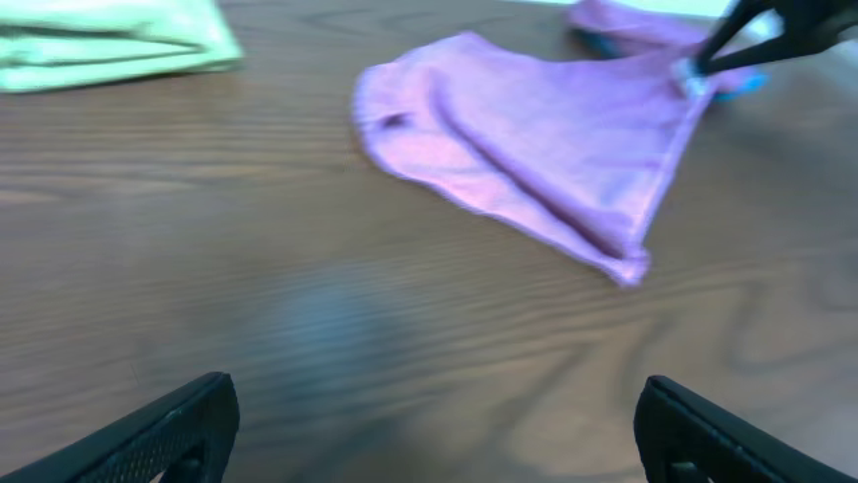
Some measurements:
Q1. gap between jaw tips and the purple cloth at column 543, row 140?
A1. 34.0cm from the fingertips.

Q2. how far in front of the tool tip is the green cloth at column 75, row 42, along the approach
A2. Approx. 25.9cm.

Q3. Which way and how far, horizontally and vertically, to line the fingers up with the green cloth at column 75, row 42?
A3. 24.8cm left and 6.5cm up.

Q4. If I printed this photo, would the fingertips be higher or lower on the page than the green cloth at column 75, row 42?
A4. In the photo, the fingertips appear lower than the green cloth at column 75, row 42.

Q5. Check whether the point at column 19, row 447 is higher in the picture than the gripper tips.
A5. No.

